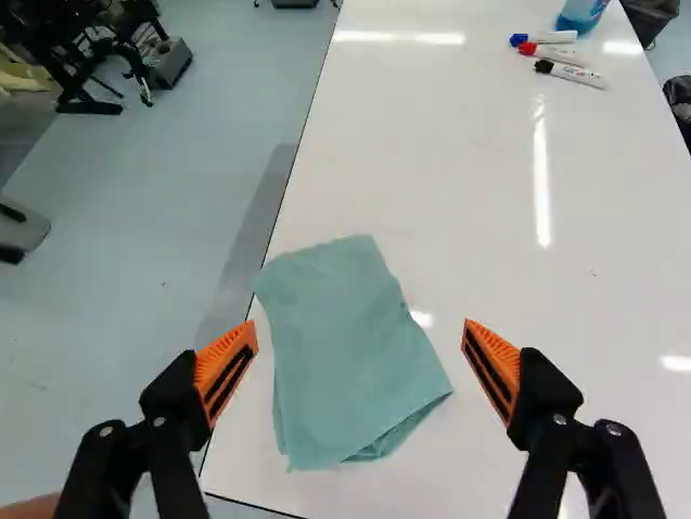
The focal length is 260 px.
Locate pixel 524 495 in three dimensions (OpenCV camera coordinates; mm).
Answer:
(56, 74, 75)

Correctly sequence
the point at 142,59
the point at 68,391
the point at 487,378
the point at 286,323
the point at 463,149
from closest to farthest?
the point at 487,378 < the point at 286,323 < the point at 463,149 < the point at 68,391 < the point at 142,59

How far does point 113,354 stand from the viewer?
1.144 m

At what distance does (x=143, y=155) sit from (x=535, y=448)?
83.80 inches

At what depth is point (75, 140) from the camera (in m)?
1.785

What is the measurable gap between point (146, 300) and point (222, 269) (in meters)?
0.374

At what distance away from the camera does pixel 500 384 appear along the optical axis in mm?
125

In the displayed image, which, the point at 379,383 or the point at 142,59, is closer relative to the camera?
the point at 379,383

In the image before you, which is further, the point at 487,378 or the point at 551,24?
the point at 551,24

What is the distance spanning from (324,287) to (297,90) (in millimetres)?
1794

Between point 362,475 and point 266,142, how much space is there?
164.5cm

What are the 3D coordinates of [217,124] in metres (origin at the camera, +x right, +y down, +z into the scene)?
(-0.788, -0.832, 1.662)

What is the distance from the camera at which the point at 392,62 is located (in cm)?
47.8

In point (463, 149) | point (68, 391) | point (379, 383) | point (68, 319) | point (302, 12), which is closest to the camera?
point (379, 383)

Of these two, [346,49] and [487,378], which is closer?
[487,378]

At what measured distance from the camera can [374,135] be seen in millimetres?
411

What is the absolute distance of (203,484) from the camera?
252 millimetres

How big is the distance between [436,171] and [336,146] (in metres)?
0.156

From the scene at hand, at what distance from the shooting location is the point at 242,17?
2.160 meters

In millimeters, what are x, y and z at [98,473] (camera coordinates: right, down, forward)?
(-85, 73, 85)

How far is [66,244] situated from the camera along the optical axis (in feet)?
4.668

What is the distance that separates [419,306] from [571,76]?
485mm

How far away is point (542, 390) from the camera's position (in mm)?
108
